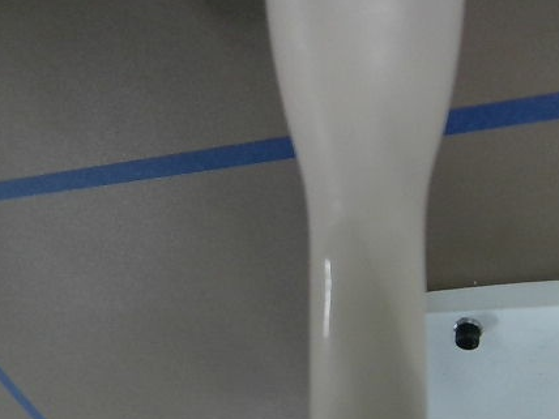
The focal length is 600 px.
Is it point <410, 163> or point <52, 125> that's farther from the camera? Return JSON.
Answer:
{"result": "point <52, 125>"}
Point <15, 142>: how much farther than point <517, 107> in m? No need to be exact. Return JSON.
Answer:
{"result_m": 0.07}
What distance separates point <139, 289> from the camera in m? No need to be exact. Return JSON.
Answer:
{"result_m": 0.31}
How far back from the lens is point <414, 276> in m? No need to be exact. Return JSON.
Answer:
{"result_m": 0.13}
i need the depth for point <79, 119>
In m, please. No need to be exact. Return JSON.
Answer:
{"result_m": 0.25}
